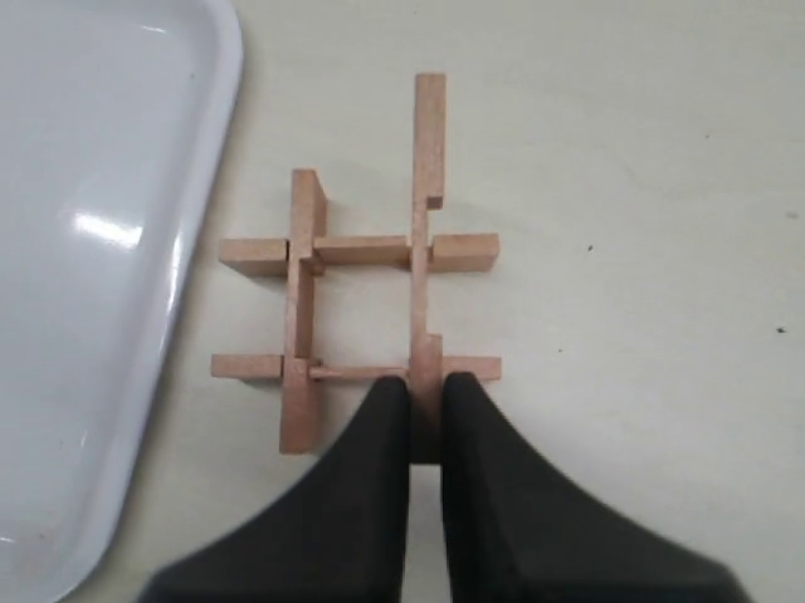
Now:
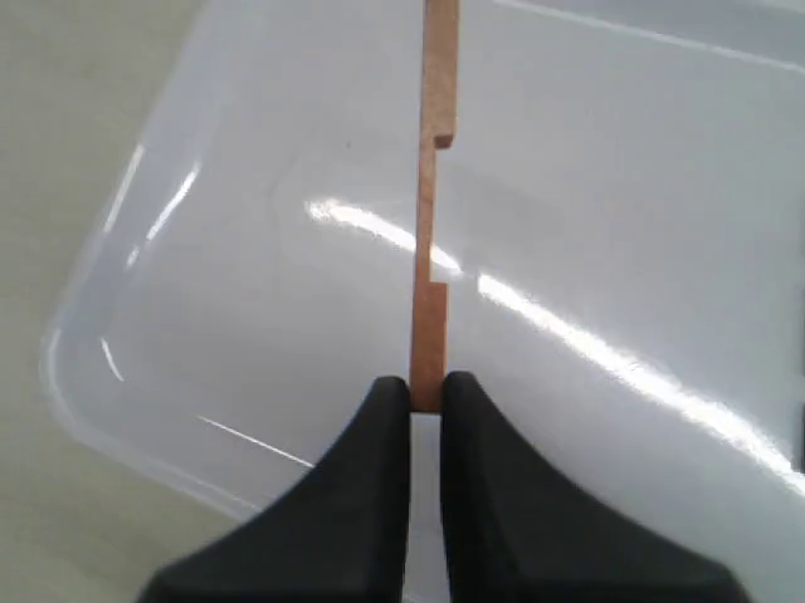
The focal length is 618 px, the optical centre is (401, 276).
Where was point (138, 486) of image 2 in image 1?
out of view
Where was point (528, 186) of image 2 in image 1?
out of view
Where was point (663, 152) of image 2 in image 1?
out of view
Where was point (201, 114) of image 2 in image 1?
out of view
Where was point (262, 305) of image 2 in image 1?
out of view
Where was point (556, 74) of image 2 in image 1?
out of view
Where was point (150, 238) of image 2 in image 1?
out of view
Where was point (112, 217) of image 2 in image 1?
out of view
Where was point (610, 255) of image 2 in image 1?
out of view
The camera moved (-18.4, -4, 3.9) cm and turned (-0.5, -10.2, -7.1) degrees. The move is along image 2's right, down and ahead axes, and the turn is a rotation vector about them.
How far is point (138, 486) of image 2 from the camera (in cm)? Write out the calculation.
Same point in image 1: out of view, so can't triangulate
Estimated depth: about 18.5 cm
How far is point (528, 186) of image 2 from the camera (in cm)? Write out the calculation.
Same point in image 1: out of view, so can't triangulate
Estimated depth: about 18.6 cm
